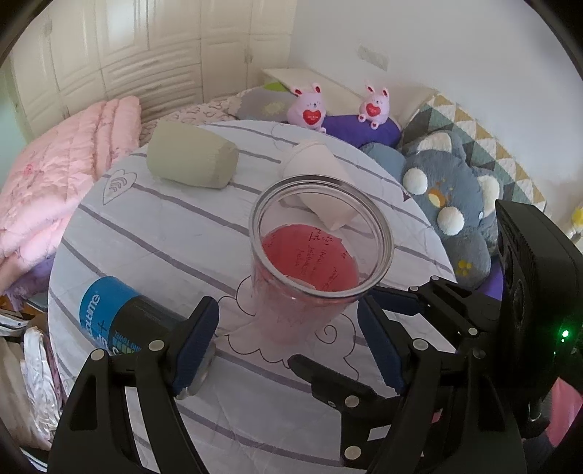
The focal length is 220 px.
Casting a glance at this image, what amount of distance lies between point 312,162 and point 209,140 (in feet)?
0.405

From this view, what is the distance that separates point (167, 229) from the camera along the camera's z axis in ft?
0.767

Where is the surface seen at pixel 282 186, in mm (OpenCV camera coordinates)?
(-2, -27, 112)

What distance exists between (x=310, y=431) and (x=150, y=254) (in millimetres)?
240

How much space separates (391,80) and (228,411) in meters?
1.418

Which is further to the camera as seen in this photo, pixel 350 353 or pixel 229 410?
pixel 350 353

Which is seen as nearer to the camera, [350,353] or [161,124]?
[350,353]

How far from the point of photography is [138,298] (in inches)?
5.81

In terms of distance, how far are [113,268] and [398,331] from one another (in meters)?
0.270

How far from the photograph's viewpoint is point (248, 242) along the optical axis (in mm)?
240

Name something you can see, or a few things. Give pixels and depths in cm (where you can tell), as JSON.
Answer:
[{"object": "clear plastic cup", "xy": [313, 263]}, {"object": "blue-labelled dark bottle", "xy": [120, 314], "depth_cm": 12.5}, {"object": "round striped table", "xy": [153, 233], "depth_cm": 22.9}, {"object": "grey-green cup", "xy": [190, 160], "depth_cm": 23.3}]

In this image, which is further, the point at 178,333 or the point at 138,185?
the point at 138,185

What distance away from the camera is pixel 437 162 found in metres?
0.604

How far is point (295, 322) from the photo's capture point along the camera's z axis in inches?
4.68

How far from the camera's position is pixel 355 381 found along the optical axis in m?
0.094

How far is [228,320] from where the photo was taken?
0.192 m

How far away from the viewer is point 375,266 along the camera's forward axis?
104mm

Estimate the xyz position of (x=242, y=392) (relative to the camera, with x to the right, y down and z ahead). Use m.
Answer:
(-0.037, 0.130, 0.158)
